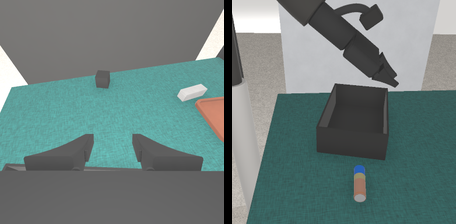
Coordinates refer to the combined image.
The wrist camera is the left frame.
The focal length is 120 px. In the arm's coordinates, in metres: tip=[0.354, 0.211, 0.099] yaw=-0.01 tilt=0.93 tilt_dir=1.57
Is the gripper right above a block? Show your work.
Block: pixel (102, 79)
Going straight down, the gripper lands at: (113, 174)
Offset right in the image ≈ -0.035 m
Offset up in the image ≈ 0.256 m
Image right, in the arm's axes = (cos(yaw), sin(yaw)) = (cos(-0.01), sin(-0.01)) = (1.000, -0.010)
Image up, in the arm's axes = (-sin(yaw), cos(yaw)) = (0.010, 1.000)
Move = offset right × image right + offset up × image up = -0.035 × (1.000, -0.010) + 0.256 × (0.010, 1.000) = (-0.032, 0.256) m
New position = tip + move = (0.354, 0.211) + (-0.032, 0.256) = (0.322, 0.467) m
Length of the move = √((-0.032)² + 0.256²) = 0.258 m
Lined up (within 0.02 m)? 0.258 ≥ 0.02, so no
